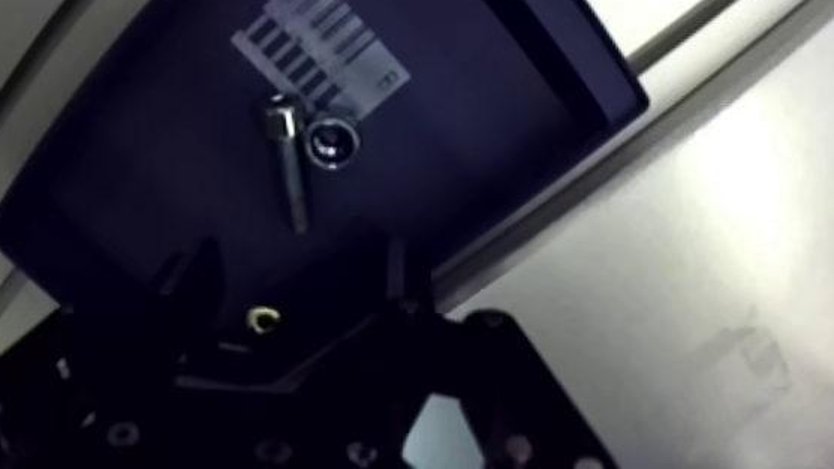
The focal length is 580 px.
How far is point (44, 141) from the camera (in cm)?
16.7
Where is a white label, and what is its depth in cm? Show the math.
Pixel: (309, 44)
Edge pixels: (287, 90), (359, 18)
Apparent size = sqrt((359 - 287)^2 + (90 - 18)^2) = 102 px
Physical size ≈ 3.4 cm
Depth = focal length * physical size / apparent size = 580 * 3.4 / 102 = 19.3 cm
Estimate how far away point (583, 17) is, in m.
0.158
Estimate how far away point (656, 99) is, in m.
0.203
